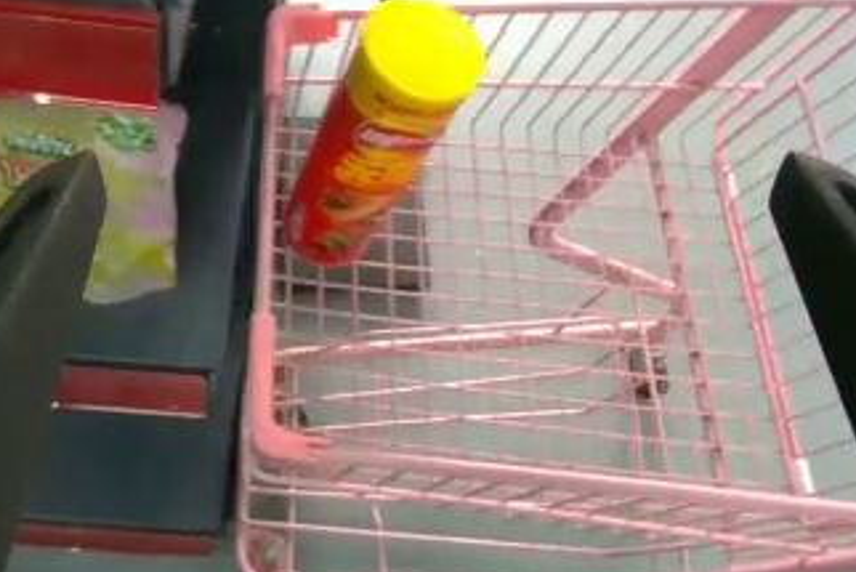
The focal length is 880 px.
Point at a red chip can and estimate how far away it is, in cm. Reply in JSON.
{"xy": [376, 129], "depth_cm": 49.1}
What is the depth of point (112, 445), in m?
1.030
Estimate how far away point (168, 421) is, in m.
1.048
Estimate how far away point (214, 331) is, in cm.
69.5
